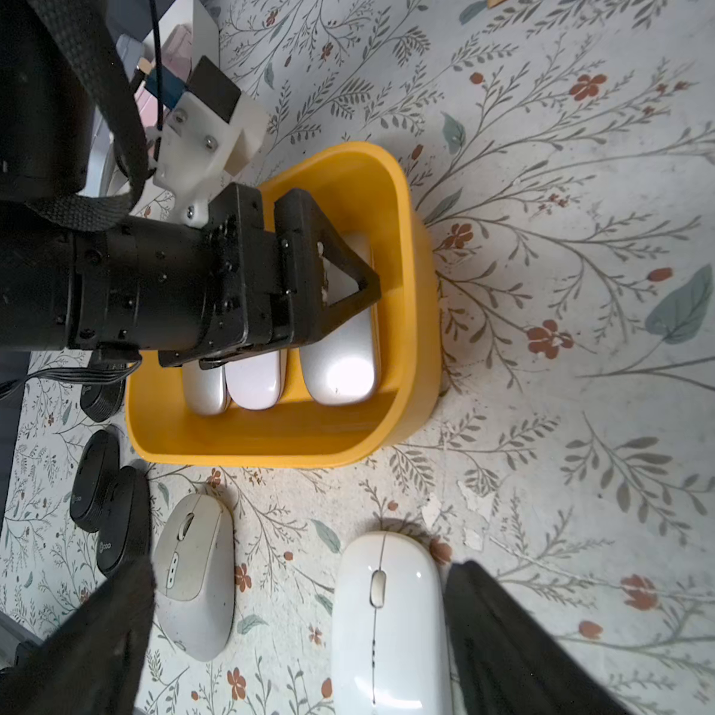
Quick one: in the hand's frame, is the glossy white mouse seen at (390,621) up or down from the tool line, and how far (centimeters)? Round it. Down: 12 centimeters
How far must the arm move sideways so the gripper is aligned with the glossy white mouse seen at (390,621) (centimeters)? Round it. Right: 4 centimeters
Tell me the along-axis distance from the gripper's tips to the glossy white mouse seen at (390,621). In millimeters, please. 62 millimeters
